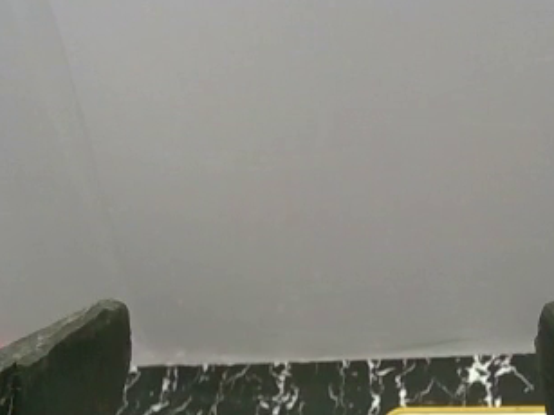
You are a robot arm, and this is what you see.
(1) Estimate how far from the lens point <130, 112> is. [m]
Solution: ~0.836 m
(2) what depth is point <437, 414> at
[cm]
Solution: ~63.0 cm
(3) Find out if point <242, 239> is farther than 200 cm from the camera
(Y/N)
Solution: N
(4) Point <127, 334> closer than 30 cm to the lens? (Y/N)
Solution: Y
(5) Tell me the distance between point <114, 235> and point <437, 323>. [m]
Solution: ~0.424 m
